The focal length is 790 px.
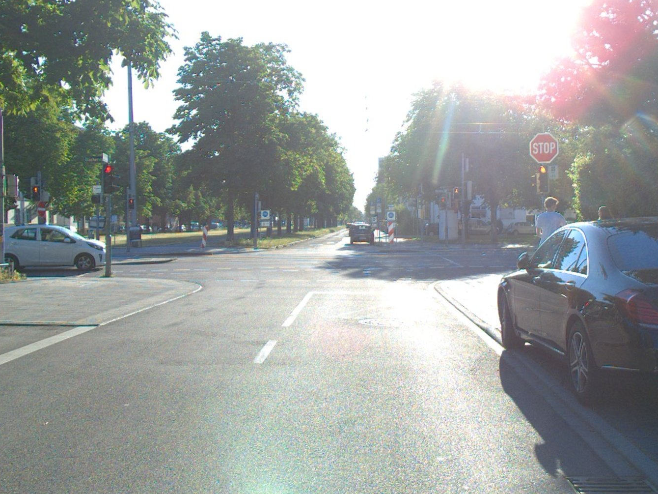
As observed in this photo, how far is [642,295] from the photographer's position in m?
5.87

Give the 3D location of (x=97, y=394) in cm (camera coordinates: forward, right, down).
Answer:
(685, -194, 118)

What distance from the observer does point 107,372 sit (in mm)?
7757

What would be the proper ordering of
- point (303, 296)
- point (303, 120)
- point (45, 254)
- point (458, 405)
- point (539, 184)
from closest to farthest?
point (458, 405) → point (303, 296) → point (45, 254) → point (539, 184) → point (303, 120)

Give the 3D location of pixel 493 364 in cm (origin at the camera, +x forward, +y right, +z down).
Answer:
(848, 177, 121)

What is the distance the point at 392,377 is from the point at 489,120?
136ft

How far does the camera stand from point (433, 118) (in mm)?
58771

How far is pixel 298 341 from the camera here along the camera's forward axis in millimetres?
9923

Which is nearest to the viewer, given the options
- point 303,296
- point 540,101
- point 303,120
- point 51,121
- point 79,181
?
point 303,296

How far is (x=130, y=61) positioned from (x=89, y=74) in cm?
96

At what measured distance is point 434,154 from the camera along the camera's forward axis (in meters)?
50.4

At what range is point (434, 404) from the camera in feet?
22.3

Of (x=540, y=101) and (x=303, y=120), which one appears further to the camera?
(x=303, y=120)

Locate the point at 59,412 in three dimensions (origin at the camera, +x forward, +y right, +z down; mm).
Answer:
(6320, -2076, 1212)

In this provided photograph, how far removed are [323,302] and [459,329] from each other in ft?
15.3

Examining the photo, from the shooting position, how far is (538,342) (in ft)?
30.7

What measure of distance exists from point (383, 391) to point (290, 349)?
7.48 ft

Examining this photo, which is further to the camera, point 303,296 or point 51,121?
point 51,121

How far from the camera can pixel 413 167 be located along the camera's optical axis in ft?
194

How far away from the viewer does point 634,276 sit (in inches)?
235

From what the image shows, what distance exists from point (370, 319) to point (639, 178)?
25.3ft

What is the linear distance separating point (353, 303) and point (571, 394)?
8.32 m
